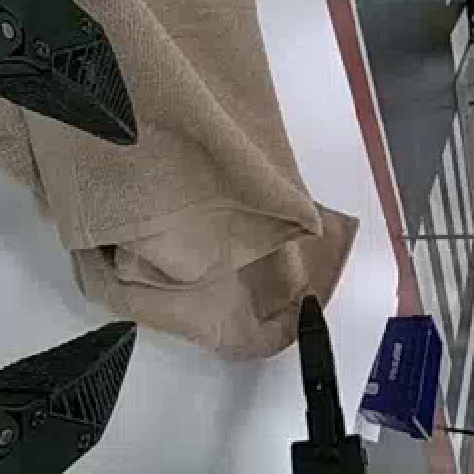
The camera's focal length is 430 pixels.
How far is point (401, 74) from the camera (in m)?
3.85
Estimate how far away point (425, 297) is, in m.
4.44
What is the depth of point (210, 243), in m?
0.31
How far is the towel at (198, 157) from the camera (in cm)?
27.8
